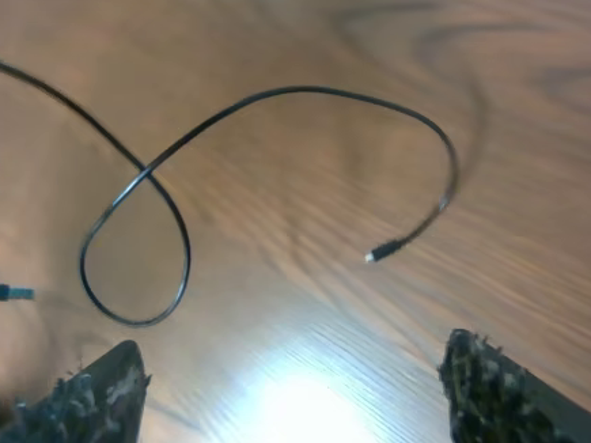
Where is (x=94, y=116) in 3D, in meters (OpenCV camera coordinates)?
(-0.271, -0.142, 0.584)

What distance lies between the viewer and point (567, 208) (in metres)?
0.332

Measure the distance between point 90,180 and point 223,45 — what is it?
0.817 ft

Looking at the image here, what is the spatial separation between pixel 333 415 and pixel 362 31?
35.7 cm

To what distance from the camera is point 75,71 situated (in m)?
0.620

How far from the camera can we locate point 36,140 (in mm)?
638

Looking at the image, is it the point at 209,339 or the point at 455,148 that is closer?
the point at 455,148

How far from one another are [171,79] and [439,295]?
0.393 meters

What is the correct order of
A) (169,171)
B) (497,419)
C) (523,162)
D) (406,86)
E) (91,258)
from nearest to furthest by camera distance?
(497,419), (523,162), (406,86), (169,171), (91,258)

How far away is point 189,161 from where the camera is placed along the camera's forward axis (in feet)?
1.639

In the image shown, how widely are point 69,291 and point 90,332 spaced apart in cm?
6.6

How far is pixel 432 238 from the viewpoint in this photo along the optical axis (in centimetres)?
37.1

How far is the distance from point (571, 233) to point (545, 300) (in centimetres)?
5.4

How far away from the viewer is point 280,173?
1.460 feet

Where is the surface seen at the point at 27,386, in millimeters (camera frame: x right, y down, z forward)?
(-355, 219, 571)

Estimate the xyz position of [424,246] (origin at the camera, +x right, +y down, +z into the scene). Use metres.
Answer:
(0.108, 0.021, 0.373)

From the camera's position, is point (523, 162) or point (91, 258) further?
point (91, 258)

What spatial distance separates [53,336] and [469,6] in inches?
23.66

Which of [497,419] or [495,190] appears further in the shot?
[495,190]

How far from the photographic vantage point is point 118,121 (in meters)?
0.563

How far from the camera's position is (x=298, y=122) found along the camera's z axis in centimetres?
44.4

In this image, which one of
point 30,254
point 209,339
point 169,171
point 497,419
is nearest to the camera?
point 497,419

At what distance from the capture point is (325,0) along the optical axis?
0.450 meters
